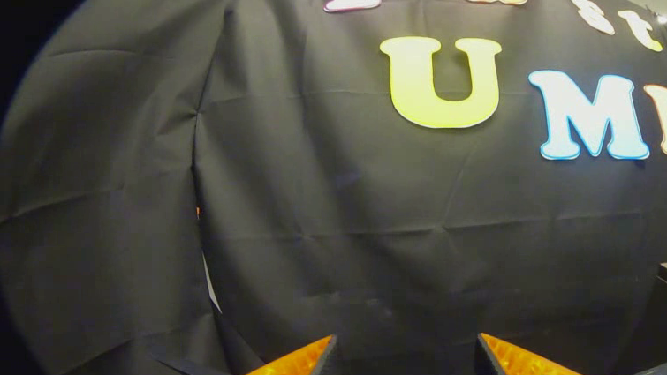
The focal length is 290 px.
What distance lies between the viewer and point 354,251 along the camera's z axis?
2.275 ft

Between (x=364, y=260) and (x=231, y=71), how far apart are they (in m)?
0.681

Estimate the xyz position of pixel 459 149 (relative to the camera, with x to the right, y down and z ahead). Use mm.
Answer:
(305, -115, 662)

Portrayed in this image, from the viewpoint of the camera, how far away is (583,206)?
539 mm

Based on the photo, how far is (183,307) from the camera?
0.560 meters

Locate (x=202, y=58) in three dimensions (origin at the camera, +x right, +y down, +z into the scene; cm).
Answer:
(-39.6, -41.6, 67.3)

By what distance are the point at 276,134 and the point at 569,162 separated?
749 millimetres

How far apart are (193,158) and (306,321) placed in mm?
556

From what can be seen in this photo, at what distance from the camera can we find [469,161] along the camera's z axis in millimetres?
655

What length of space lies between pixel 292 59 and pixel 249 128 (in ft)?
0.789

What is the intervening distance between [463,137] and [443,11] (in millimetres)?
467

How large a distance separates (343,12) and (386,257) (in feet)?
2.657

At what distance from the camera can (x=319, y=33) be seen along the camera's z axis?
715 millimetres

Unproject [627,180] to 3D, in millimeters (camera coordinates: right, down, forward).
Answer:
(771, -61, 477)

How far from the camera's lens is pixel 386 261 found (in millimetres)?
682

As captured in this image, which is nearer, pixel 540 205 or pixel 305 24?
pixel 540 205

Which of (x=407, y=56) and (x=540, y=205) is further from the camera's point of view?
(x=407, y=56)

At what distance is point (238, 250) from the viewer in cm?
67.7

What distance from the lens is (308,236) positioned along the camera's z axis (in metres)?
0.698

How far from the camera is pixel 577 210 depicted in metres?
0.547
